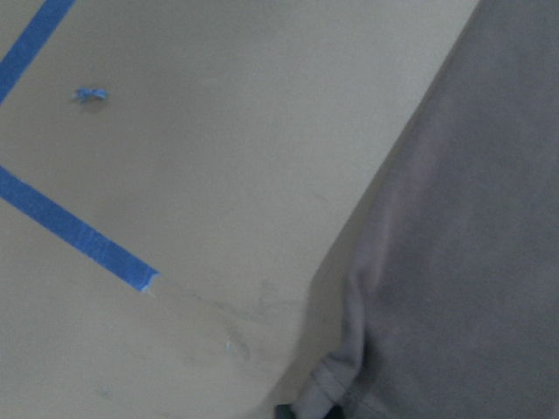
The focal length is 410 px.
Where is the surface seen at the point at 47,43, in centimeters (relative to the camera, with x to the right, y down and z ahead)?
(-10.7, -7.8, 18.7)

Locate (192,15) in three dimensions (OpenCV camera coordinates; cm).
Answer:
(-4.0, -9.1, 18.7)

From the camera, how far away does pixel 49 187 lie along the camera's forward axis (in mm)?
182

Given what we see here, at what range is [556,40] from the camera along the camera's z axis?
0.19 m

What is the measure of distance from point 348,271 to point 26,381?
149mm

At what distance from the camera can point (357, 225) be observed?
186mm

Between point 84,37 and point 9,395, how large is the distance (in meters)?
0.16

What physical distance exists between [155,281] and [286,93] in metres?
0.10

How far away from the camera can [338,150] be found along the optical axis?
18.4cm

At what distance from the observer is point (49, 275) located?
0.588 feet

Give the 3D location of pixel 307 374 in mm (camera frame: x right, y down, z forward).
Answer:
(12, 72, 181)

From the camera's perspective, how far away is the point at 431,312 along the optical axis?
0.594ft

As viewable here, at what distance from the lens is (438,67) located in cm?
19.1

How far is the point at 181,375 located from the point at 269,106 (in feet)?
0.41

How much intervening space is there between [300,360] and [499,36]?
6.97 inches

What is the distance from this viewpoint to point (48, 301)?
17.8cm

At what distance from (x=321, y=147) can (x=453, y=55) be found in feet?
0.26

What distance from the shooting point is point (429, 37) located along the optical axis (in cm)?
19.2
